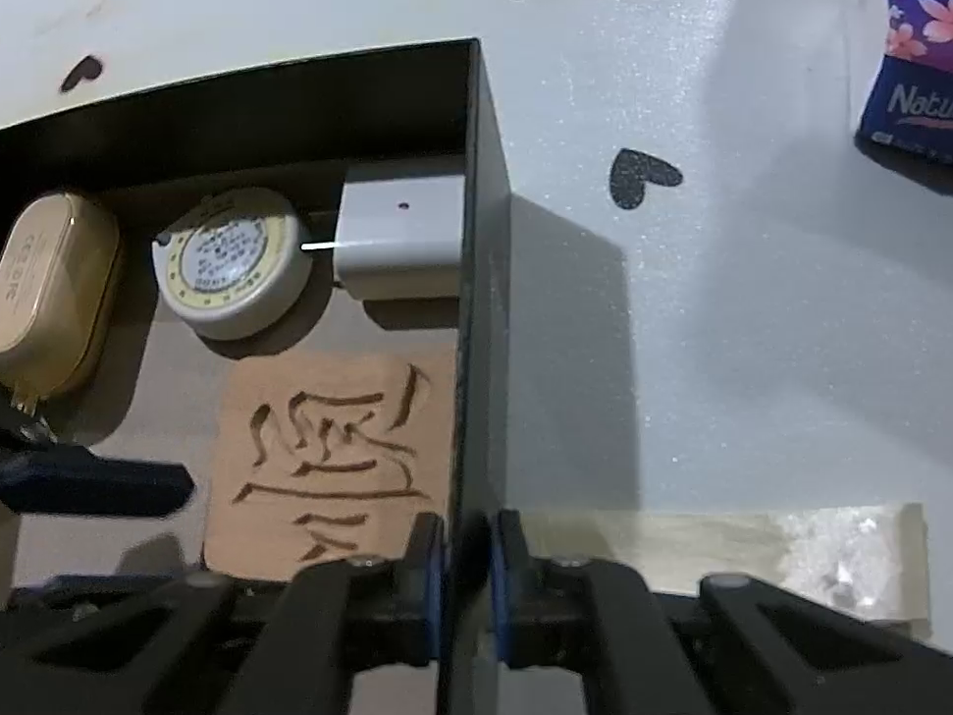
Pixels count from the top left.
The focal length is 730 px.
Query: xyz of the round tape measure relative to the camera, in cm, axes x right, y down, z forward.
Result: (-7.8, -2.7, 22.6)
